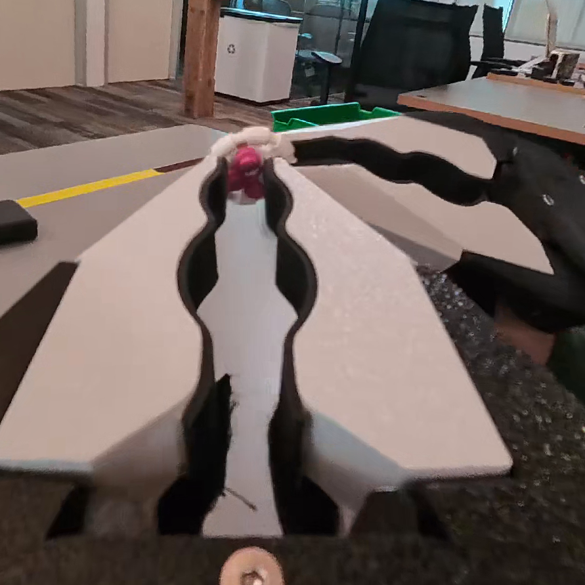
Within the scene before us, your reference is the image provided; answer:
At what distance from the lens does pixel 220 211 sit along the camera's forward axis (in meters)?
0.12

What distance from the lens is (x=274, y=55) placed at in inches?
176.10

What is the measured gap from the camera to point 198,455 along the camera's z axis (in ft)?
0.99

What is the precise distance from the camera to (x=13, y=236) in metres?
0.46

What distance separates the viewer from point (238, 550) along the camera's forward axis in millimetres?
56

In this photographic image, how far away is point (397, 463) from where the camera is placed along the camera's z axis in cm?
6.9

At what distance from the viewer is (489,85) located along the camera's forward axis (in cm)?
243.6

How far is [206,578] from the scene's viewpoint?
54mm

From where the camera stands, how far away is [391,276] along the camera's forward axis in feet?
0.31
